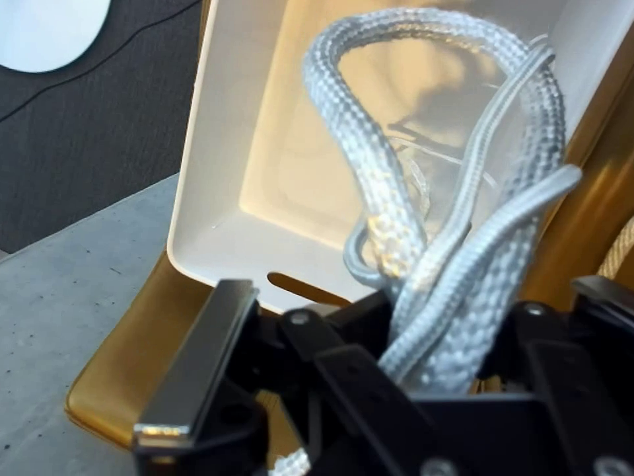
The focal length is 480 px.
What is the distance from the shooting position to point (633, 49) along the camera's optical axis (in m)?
0.454

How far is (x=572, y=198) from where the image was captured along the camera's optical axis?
515 millimetres

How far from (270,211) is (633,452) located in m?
0.549

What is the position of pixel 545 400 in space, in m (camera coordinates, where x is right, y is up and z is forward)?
(0.041, -0.029, 0.086)

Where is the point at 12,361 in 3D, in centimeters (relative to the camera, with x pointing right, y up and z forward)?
(-37.8, -15.3, 60.9)

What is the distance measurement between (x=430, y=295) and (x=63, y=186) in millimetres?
1640

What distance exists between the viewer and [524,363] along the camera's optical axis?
9.9 centimetres

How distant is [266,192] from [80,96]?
110.0 centimetres

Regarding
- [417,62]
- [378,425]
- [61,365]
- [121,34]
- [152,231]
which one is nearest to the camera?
[378,425]

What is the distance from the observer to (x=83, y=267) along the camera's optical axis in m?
0.787

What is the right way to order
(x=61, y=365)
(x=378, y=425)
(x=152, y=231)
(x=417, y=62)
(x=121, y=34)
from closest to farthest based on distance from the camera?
(x=378, y=425) < (x=417, y=62) < (x=61, y=365) < (x=152, y=231) < (x=121, y=34)

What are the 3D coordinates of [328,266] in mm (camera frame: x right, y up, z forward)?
(14, -33, 571)

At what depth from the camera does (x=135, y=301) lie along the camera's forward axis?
556mm

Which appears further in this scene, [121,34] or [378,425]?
[121,34]

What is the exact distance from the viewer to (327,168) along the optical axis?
1.865 feet

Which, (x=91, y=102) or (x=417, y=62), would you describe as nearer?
(x=417, y=62)

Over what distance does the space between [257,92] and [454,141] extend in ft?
0.723

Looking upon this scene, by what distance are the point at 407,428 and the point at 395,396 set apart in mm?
10

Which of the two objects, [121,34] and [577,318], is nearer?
[577,318]

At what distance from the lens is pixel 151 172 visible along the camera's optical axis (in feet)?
4.793

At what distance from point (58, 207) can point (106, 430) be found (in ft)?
4.357

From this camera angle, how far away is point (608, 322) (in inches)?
4.62

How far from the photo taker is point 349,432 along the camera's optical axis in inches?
3.43
